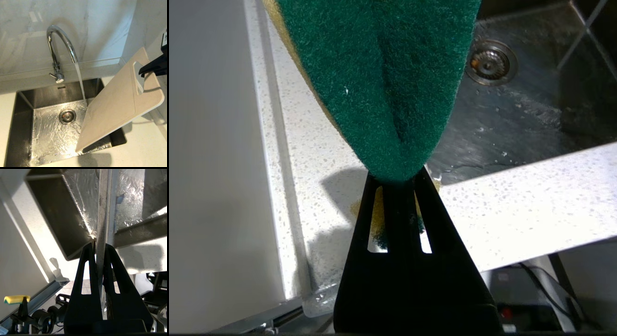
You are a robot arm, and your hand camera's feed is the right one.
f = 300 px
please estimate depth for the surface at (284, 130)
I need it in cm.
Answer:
35.4 centimetres
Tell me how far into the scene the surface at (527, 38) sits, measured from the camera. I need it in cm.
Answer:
72.4 centimetres
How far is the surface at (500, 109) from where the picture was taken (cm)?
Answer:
65.8 centimetres
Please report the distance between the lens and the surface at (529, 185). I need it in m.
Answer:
0.351 metres
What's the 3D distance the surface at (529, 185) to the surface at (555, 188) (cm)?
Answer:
2.8 centimetres
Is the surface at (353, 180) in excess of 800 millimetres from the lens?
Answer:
no
